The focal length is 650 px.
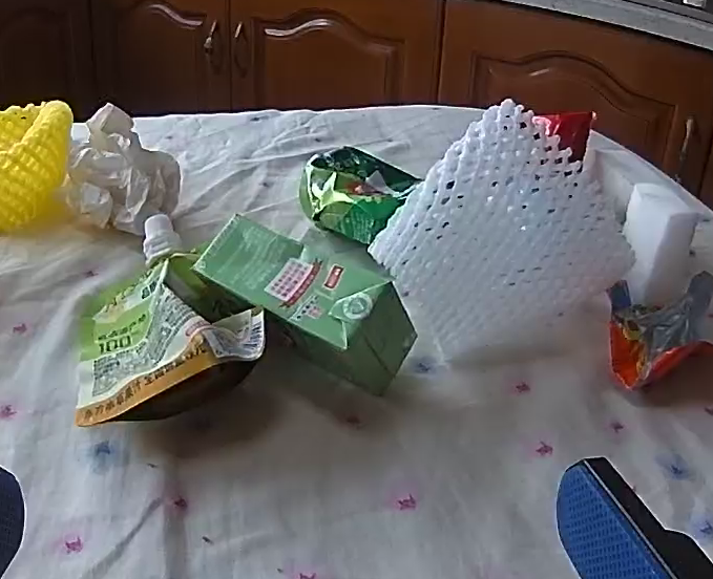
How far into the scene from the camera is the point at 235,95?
126.5 cm

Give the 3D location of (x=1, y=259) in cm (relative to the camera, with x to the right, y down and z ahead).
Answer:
(-20.4, -1.7, 33.5)

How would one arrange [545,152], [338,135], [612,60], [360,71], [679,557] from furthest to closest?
[360,71], [612,60], [338,135], [545,152], [679,557]

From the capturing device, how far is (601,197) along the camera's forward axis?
29.5 centimetres

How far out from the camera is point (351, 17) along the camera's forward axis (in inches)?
41.79

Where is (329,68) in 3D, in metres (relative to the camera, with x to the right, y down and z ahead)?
(-0.044, -0.401, 1.131)

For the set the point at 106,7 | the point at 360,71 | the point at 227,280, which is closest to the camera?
the point at 227,280

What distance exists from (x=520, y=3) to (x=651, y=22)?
8.14 inches

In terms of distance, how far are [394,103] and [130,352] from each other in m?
0.92

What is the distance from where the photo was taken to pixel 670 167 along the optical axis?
89.1 centimetres

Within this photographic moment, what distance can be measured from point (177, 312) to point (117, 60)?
136.9cm

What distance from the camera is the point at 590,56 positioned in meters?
0.88

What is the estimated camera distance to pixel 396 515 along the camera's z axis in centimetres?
21.2

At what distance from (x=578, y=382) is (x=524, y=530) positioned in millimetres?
90

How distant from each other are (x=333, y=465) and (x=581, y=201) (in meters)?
0.17

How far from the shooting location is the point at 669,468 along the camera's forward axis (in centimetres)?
23.4

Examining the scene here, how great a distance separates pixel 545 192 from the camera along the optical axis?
11.28 inches

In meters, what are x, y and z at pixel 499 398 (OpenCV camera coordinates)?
(0.061, 0.046, 0.268)

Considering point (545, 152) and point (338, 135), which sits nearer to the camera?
point (545, 152)

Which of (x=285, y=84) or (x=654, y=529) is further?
(x=285, y=84)

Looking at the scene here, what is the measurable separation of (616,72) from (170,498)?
0.90 metres

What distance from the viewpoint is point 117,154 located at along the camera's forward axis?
13.59 inches
